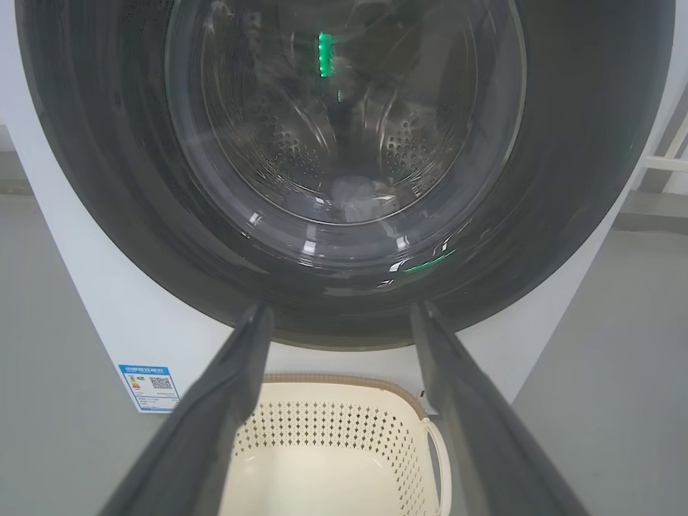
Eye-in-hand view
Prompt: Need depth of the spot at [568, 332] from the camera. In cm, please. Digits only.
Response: 73.9

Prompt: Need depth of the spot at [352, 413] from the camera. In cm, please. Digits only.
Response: 47.0

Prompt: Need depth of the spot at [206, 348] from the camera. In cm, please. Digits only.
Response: 43.9

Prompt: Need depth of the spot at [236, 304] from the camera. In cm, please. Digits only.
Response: 34.9

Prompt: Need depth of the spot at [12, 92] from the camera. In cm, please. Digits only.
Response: 27.0

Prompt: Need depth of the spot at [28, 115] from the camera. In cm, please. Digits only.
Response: 28.0

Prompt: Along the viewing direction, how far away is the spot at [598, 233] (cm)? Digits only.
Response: 36.3

